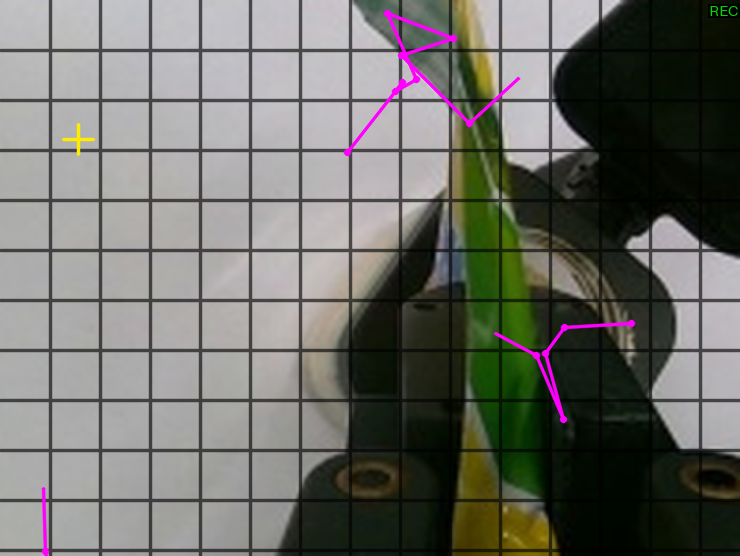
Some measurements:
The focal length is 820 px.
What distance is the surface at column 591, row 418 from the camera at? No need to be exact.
81 mm
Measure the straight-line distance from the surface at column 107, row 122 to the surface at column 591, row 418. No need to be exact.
218 mm
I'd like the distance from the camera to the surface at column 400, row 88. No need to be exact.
287 mm
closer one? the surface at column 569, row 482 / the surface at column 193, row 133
the surface at column 569, row 482
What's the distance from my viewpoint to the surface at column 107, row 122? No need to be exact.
262 mm
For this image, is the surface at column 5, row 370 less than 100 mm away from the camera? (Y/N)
N
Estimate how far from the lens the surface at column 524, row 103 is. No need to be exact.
298 mm
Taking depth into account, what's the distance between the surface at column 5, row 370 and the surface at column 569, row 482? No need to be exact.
210 mm
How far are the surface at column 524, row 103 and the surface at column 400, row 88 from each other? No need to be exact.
47 mm
